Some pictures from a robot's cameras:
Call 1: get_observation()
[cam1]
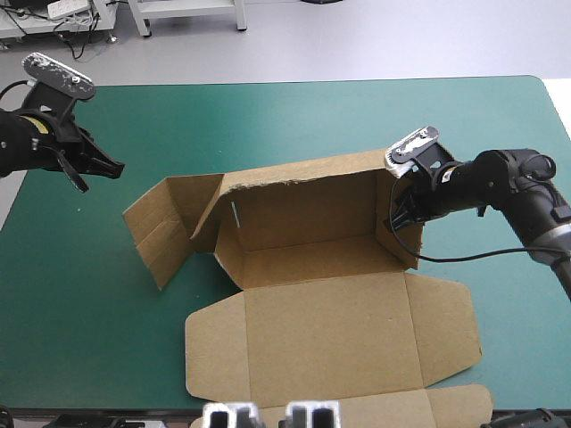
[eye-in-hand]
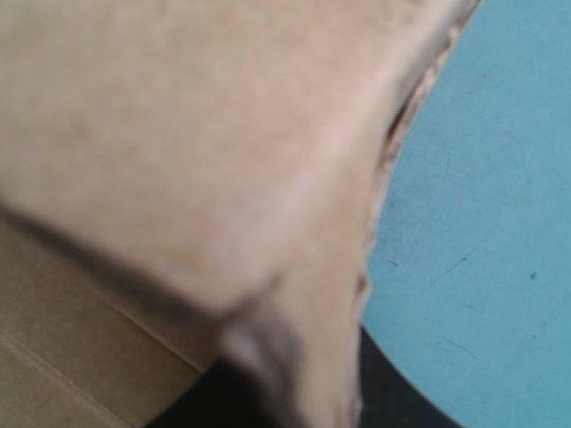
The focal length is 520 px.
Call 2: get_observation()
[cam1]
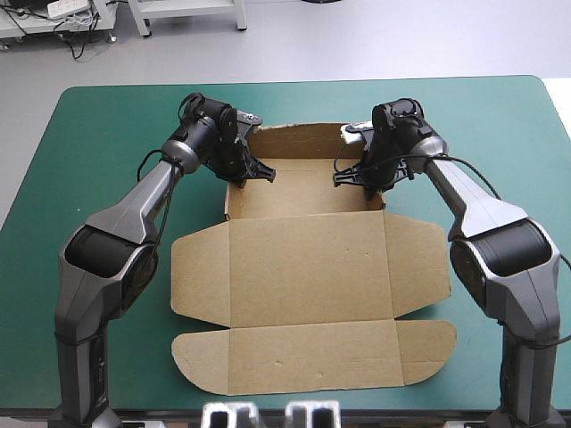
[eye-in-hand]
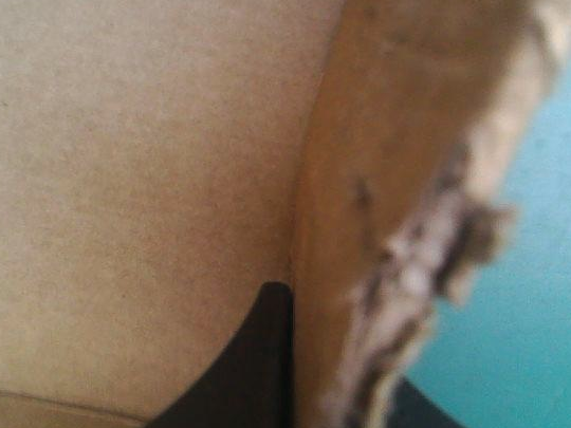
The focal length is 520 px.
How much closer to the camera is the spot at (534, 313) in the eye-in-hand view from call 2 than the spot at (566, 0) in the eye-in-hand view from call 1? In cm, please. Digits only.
14.5
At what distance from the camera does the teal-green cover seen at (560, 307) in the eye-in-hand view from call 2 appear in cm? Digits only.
15.5
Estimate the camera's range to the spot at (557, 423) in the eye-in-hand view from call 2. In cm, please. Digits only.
16.7
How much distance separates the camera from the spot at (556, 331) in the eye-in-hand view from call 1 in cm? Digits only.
28.4
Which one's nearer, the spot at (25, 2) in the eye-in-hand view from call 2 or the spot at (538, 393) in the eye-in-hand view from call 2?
spot at (25, 2) in the eye-in-hand view from call 2
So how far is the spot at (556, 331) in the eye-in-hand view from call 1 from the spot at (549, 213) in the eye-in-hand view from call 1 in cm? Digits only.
6.4
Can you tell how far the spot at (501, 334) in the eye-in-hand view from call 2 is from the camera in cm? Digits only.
15.9
